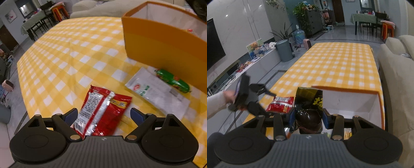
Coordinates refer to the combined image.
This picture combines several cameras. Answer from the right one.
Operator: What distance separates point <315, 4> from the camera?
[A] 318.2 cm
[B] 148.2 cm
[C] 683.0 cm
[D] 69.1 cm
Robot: A
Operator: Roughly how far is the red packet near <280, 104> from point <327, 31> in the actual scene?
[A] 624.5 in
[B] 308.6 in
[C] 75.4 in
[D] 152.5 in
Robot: D
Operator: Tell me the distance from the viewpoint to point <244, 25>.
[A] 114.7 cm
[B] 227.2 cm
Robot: A
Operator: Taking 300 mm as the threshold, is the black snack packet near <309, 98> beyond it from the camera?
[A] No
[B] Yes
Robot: A
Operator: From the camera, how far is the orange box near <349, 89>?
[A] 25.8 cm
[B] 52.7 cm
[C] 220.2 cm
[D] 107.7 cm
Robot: A
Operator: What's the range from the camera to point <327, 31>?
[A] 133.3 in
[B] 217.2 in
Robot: A
